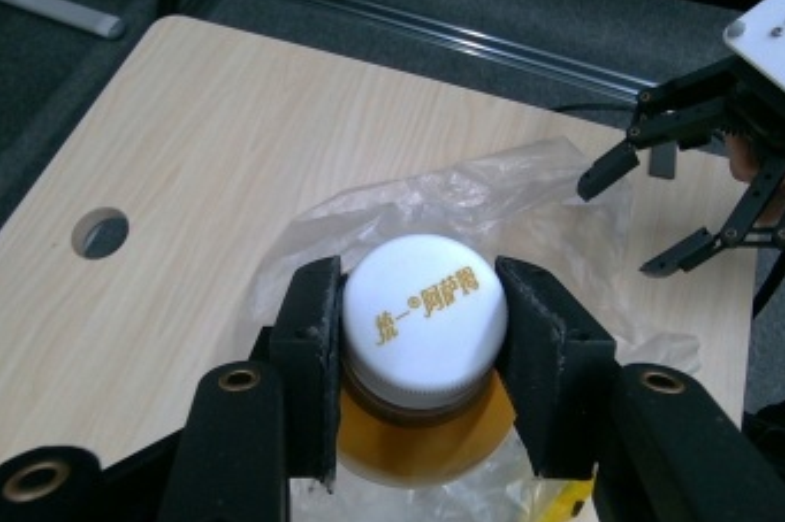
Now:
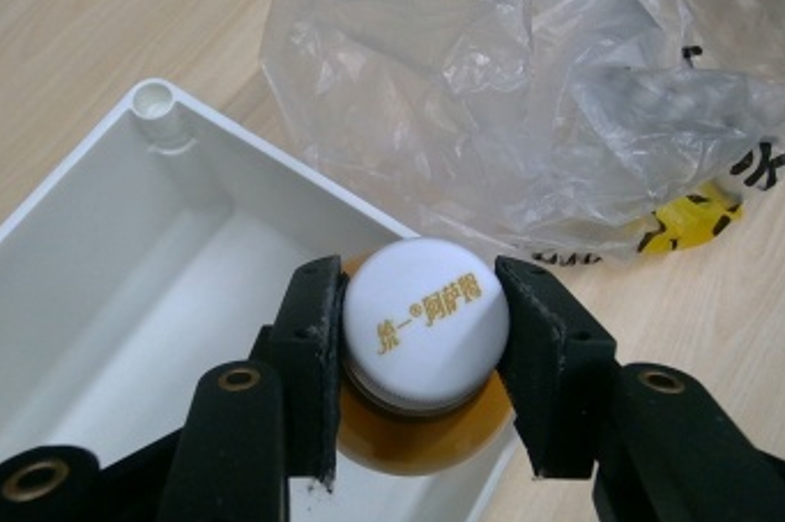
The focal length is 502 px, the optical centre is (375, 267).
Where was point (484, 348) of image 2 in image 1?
moved
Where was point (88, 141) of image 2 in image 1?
out of view
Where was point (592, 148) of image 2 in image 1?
[448, 513]
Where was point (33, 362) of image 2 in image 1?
out of view
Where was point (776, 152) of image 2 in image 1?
hidden
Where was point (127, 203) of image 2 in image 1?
out of view
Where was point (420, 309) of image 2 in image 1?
moved
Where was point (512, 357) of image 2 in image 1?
on the gripper
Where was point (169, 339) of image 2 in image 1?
out of view
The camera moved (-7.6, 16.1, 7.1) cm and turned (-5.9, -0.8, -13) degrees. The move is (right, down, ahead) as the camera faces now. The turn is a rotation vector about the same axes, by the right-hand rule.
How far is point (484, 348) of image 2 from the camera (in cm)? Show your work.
Same point in image 1: it moved, so can't triangulate
Depth ≈ 9.1 cm
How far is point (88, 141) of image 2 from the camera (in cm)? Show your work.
Same point in image 1: out of view, so can't triangulate
Depth ≈ 19.3 cm
